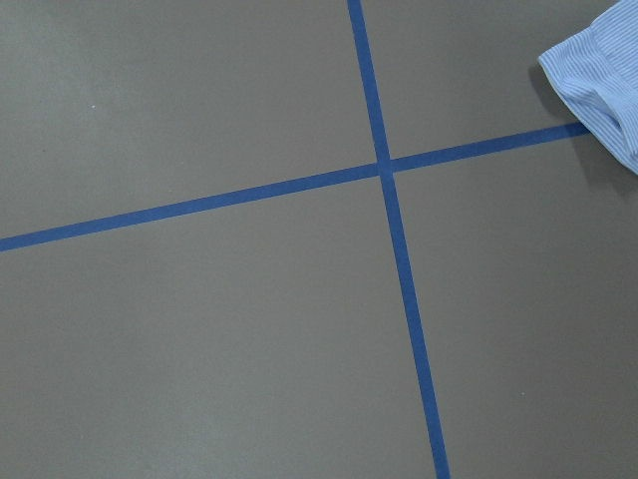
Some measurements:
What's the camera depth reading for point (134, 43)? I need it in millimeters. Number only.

365

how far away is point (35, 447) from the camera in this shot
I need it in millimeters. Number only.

375

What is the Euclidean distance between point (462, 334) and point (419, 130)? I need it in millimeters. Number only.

155

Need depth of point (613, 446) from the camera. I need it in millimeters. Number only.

332

